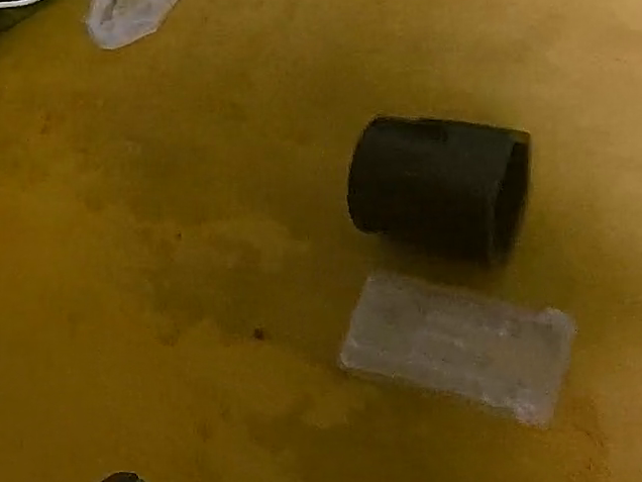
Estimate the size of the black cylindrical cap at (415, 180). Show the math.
True size ≈ 5.4 cm
Endpoints: (351, 168), (524, 201)
Size in pixels = √((524 - 351)² + (201 - 168)²) = 176 px
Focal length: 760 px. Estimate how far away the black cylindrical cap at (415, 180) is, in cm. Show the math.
Depth = focal length × true size / size in pixels = 760 × 5.4 / 176 = 23.3 cm
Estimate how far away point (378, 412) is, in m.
0.234
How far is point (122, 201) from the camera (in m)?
0.285
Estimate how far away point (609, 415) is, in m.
0.218
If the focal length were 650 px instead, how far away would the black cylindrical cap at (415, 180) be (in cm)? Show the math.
Depth = focal length × true size / size in pixels = 650 × 5.4 / 176 = 19.9 cm
